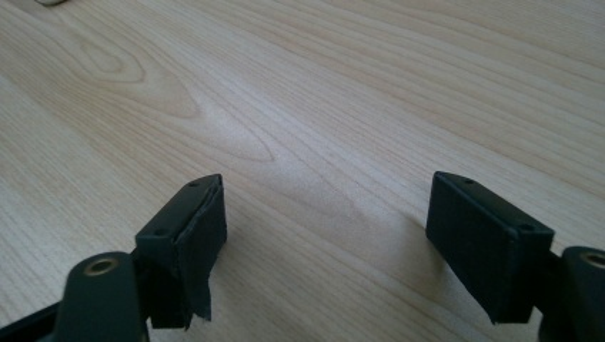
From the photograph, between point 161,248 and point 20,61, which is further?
point 20,61

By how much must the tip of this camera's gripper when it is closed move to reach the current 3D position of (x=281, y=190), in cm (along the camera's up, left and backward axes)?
(-0.1, 1.6, -0.5)

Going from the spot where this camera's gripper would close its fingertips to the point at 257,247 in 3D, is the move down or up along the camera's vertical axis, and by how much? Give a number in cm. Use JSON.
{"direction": "down", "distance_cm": 2.0}

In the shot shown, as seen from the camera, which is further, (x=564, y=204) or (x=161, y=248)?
(x=564, y=204)

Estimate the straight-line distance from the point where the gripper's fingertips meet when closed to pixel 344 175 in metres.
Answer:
0.011

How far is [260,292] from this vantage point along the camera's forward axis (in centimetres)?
10.0

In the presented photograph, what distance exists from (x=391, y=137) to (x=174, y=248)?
9.6cm

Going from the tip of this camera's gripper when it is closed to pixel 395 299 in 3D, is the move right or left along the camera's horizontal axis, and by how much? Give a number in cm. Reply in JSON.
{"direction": "right", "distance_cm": 2.1}

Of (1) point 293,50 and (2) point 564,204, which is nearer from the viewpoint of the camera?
(2) point 564,204

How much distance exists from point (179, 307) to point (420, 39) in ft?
0.520

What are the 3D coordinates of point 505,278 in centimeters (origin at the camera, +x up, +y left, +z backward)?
(-2.3, -4.2, -6.4)

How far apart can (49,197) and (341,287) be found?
0.368 ft

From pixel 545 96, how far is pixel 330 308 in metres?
0.134

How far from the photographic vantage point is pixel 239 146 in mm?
126

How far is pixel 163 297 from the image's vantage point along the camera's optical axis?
64 mm

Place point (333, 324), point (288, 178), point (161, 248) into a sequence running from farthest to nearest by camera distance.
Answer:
point (288, 178) > point (333, 324) > point (161, 248)

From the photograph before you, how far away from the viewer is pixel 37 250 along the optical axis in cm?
10.6

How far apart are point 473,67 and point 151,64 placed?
0.154 meters

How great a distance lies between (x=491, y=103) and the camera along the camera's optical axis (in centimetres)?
13.6

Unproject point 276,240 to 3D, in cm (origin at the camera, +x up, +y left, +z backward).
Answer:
(-2.4, 0.9, -10.8)

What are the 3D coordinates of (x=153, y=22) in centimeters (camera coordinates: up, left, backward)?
(8.0, 8.0, -16.5)

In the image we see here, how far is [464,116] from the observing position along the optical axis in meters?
0.134

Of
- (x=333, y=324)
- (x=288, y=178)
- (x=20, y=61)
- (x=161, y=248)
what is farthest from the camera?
(x=20, y=61)

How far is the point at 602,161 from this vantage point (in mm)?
123

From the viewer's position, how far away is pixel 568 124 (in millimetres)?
131

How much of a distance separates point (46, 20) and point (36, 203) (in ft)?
0.372

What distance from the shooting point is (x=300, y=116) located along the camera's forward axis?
0.133 m
